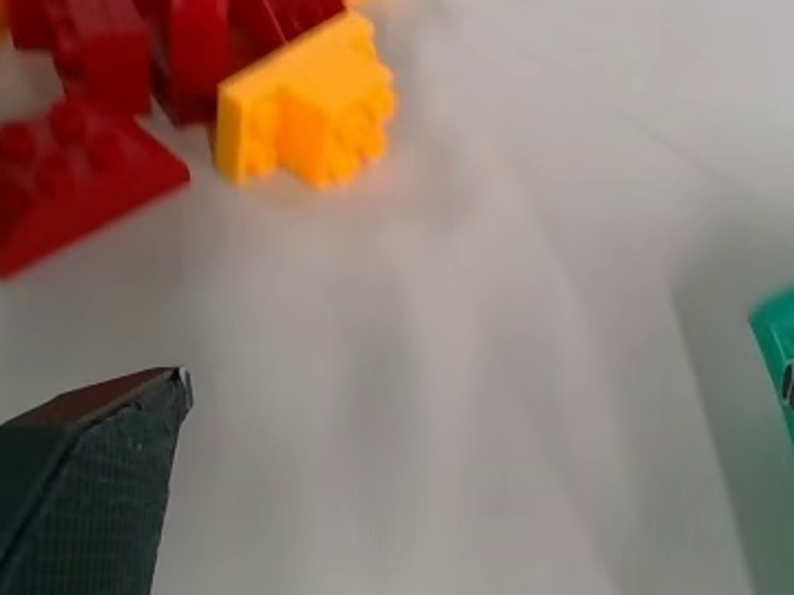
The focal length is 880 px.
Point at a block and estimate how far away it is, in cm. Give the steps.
Position in the image: (74, 169)
Endpoints: (26, 122), (85, 236)
Size in pixels = sqrt((85 - 26)**2 + (236 - 122)**2) = 128 px
Real size ~ 3.4 cm
Distance from the camera = focal length * real size / size in pixels = 880 * 3.4 / 128 = 23.4 cm
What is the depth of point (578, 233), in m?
0.281
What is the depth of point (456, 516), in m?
0.210
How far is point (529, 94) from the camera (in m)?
0.321
